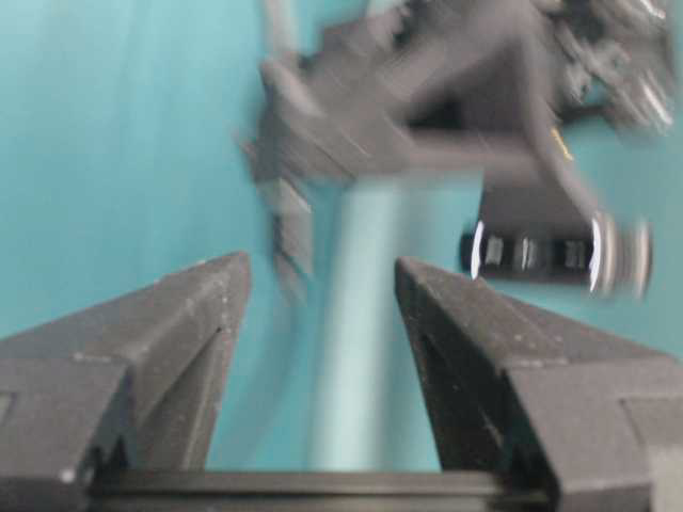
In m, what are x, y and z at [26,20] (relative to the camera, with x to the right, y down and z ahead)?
(-0.140, -0.110, 0.311)

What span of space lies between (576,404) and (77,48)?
0.33m

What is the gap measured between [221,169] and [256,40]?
9.2 cm

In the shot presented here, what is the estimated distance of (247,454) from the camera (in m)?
0.49

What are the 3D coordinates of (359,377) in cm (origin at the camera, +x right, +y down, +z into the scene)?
(1.9, 9.6, 59.8)

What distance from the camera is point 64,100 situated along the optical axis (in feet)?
1.09

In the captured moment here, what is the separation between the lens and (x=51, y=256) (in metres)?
0.33

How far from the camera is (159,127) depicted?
0.39m

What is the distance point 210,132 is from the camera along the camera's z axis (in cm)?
42.4

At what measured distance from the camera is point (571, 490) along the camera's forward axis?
0.203 ft

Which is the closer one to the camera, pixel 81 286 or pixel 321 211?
pixel 81 286

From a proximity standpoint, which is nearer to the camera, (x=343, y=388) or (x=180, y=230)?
(x=180, y=230)

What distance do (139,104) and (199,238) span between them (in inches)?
3.49

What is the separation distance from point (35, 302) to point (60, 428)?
0.936 ft

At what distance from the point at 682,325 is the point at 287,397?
0.33 metres

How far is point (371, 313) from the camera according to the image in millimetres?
600

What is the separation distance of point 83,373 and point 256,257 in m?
0.40

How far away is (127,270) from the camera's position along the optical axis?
0.38m

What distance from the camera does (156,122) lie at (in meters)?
0.39

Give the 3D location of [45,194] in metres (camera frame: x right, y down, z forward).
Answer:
(-0.138, -0.034, 0.328)

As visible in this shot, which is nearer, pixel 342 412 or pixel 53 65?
pixel 53 65
